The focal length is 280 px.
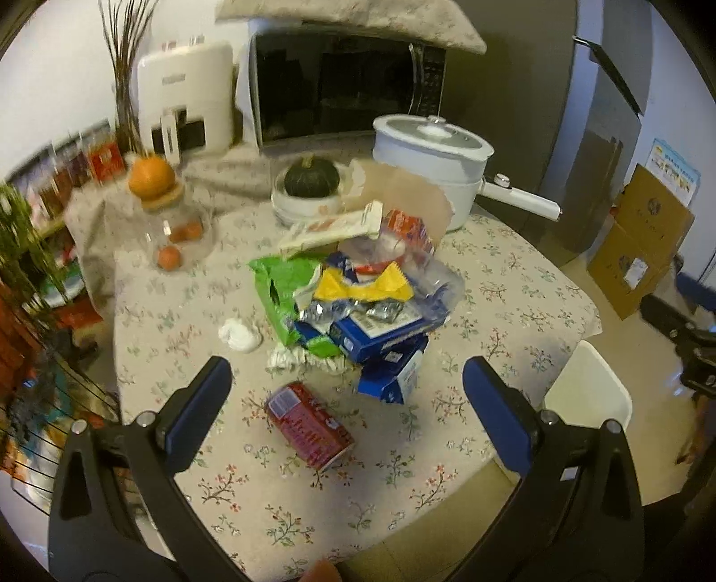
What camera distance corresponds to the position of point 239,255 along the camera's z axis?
0.439 m

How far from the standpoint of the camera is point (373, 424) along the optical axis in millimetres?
267

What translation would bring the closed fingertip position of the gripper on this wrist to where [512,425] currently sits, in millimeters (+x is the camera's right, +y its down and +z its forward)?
(54, 12, -62)

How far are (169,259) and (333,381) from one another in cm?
33.4

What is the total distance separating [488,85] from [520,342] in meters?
0.692

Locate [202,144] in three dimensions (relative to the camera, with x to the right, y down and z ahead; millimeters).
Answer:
(-319, -304, 492)

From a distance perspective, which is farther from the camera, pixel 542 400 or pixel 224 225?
pixel 224 225

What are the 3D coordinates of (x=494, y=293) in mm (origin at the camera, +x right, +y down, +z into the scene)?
(241, 19, 405)

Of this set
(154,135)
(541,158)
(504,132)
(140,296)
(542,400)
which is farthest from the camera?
(504,132)

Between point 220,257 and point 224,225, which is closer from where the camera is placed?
point 220,257

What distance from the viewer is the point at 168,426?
62 millimetres

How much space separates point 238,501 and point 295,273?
0.283m

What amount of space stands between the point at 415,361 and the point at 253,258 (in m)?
0.302

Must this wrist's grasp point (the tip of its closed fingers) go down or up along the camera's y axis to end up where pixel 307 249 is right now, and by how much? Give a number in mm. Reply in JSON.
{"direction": "up", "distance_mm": 84}

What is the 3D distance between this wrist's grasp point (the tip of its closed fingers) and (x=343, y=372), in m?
0.192

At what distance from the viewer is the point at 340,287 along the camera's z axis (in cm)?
27.0

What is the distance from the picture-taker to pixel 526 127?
1.669 feet

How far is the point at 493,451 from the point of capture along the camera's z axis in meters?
0.236

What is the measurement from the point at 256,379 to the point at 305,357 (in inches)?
2.75

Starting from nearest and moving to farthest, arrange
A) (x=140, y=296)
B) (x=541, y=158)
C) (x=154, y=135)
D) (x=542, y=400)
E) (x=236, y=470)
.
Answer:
(x=236, y=470), (x=542, y=400), (x=140, y=296), (x=154, y=135), (x=541, y=158)

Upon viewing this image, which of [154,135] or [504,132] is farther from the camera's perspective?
[504,132]

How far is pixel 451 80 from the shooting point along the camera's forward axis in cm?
66.3

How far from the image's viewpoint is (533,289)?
41.5 cm

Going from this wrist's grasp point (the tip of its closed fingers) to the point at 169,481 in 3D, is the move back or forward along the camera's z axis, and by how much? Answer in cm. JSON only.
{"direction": "back", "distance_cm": 8.7}

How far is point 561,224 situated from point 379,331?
2.312ft

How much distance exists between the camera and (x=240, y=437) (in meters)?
0.244

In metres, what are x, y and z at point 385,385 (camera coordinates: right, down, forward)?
(0.036, 0.097, 0.245)
